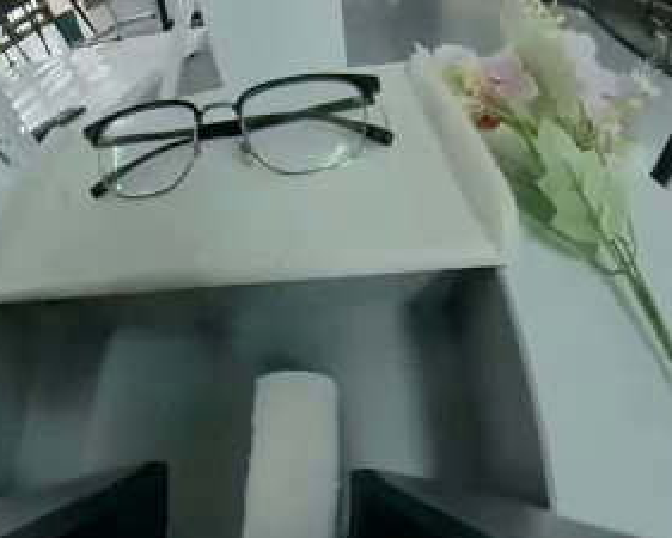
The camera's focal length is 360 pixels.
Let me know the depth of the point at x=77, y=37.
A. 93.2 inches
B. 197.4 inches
A. 93.2 inches
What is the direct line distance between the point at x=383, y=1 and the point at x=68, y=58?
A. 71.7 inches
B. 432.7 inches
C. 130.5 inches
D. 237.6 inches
A. 71.7 inches
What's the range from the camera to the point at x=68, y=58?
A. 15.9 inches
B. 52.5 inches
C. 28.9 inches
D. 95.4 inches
C. 28.9 inches
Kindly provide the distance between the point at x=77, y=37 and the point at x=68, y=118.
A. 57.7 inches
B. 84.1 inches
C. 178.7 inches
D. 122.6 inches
D. 122.6 inches
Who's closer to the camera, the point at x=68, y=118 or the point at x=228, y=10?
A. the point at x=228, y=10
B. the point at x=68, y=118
B. the point at x=68, y=118
